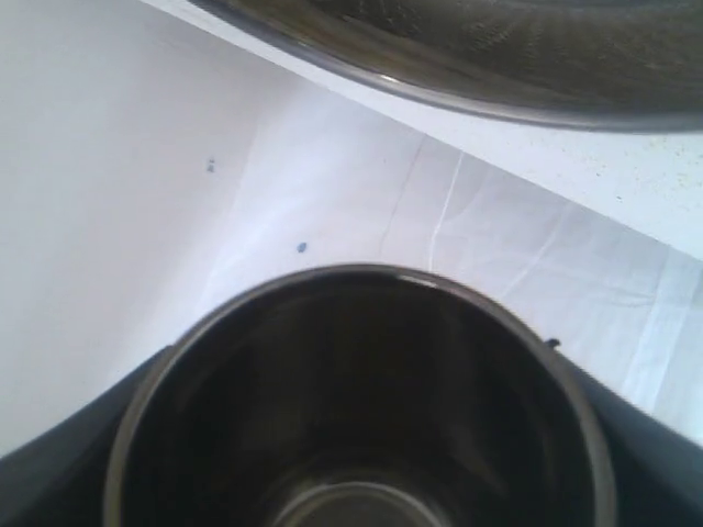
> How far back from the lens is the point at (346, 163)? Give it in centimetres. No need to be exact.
54 cm
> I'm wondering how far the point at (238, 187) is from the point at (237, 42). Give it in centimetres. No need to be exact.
13 cm
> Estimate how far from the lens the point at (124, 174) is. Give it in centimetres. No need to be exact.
47 cm
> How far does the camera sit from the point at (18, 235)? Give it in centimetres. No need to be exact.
45 cm
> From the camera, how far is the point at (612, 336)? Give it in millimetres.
694 mm
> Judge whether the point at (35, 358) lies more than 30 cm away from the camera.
yes
